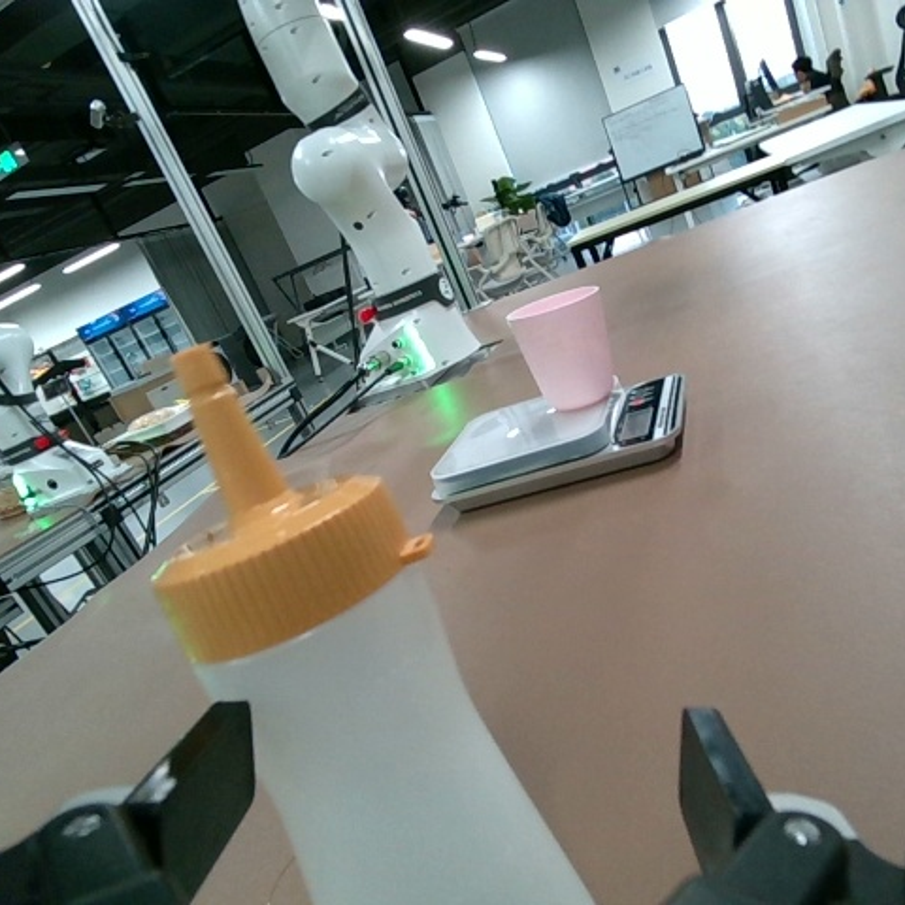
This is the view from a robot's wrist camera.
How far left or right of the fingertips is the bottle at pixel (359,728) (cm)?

1.8 centimeters left

